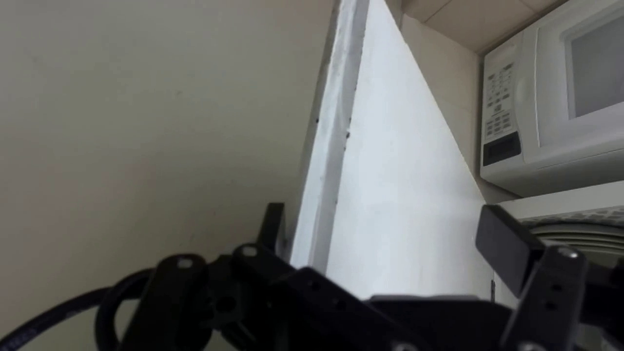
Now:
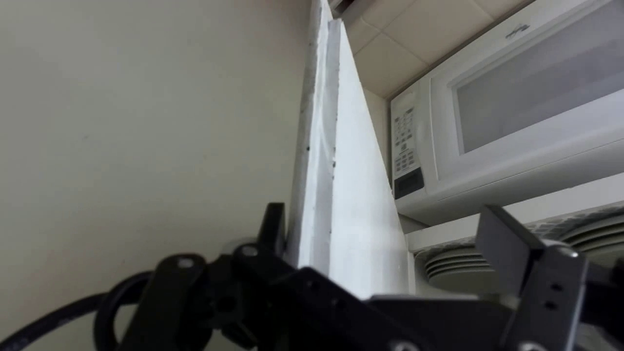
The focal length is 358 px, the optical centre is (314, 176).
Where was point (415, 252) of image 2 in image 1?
hidden
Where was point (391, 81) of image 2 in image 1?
[487, 32]
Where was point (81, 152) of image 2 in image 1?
[176, 110]
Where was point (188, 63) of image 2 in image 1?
[272, 18]
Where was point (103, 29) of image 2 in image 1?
out of view
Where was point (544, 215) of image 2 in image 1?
out of view
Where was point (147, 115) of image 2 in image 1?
[234, 73]
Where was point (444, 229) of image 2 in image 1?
[541, 201]
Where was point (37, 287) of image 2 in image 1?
[144, 233]
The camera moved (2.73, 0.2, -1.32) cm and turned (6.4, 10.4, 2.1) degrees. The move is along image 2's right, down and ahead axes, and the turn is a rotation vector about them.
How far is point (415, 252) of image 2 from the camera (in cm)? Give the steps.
In image 1: hidden, so can't triangulate
Estimated depth ≈ 70.8 cm
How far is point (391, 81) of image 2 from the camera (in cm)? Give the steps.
In image 1: (487, 32)
Lens distortion: small
With the camera's turn undone = (487, 32) rotated by (-6.4, -10.4, -2.1) degrees = (404, 80)
Disparity in x = 404 - 391 = 13 px
Pixels from centre = 404 - 314 = 90 px
Depth = (focal length * move right - pixels from centre * move ahead) / disparity = (358 * 2.73 - 90 * (-1.32)) / 13 = (977.34 - (-118.8)) / 13 = 1096.14 / 13 = 84.3 cm
